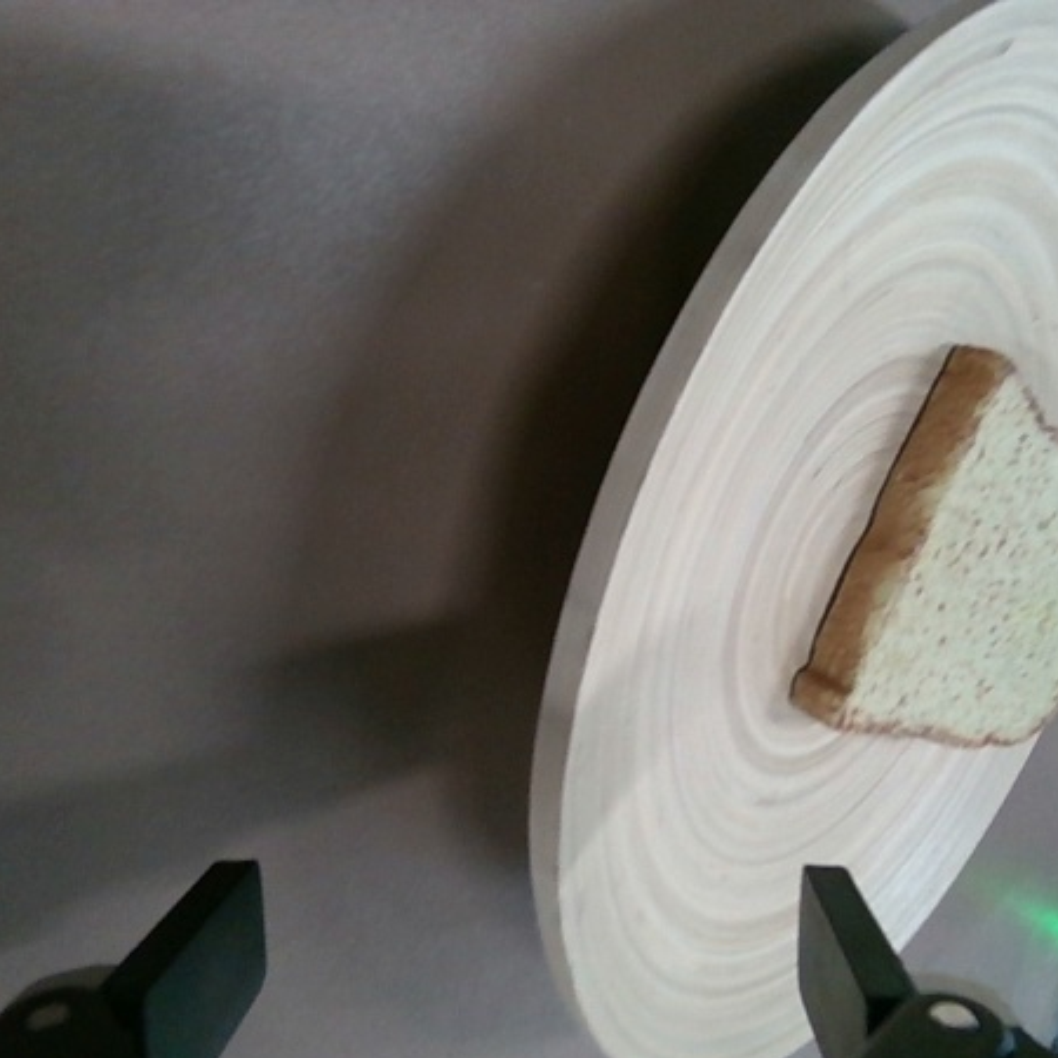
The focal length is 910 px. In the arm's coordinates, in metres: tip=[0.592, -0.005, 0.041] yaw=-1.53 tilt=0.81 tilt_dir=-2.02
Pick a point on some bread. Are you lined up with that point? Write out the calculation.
Bread: at (986, 570)
Going straight down, the gripper lands at: (387, 795)
Gap right in the image ≈ 0.200 m
Gap up in the image ≈ 0.000 m
Image right, in the arm's axes = (cos(yaw), sin(yaw)) = (cos(-1.53), sin(-1.53)) = (0.041, -0.999)
Image up, in the arm's axes = (-sin(yaw), cos(yaw)) = (0.999, 0.041)
Move = gap right × image right + gap up × image up = 0.200 × (0.041, -0.999) + 0.000 × (0.999, 0.041) = (0.008, -0.200) m
Target = tip + move = (0.592, -0.005) + (0.008, -0.200) = (0.600, -0.205) m
Length of the move = √(0.008² + (-0.200)²) = 0.200 m
Lined up (within 0.02 m)? 0.200 ≥ 0.02, so no
